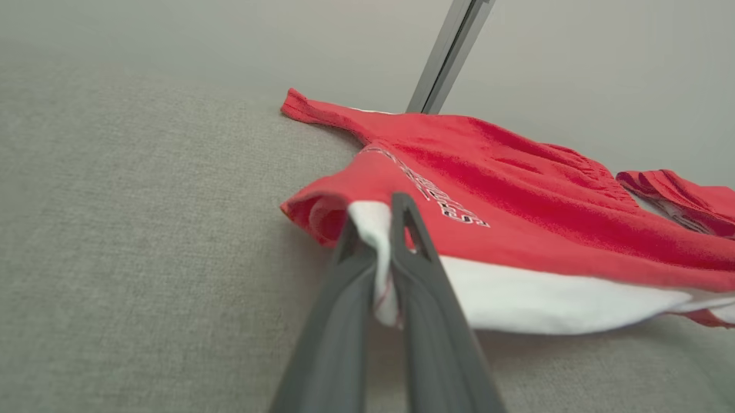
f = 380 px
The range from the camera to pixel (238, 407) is fourteen centimetres.
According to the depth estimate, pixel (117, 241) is seventeen centimetres from the camera.
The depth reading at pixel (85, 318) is fifteen centimetres.
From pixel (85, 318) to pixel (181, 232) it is five centimetres.
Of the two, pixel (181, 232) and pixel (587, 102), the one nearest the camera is pixel (181, 232).
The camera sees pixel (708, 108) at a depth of seventy-three centimetres.
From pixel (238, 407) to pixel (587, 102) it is seventy-eight centimetres.
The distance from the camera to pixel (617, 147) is seventy-eight centimetres.
